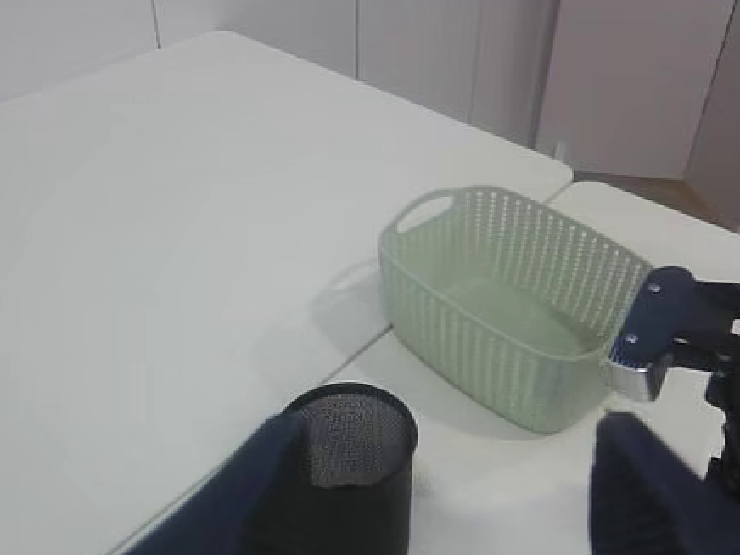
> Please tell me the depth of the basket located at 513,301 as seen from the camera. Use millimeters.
738 mm
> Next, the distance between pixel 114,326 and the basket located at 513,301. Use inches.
13.3 in
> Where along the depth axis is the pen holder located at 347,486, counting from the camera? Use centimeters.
46.0 cm
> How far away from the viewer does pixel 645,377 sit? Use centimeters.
43.6 cm
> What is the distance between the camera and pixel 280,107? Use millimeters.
1022 mm
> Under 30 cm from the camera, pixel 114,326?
No
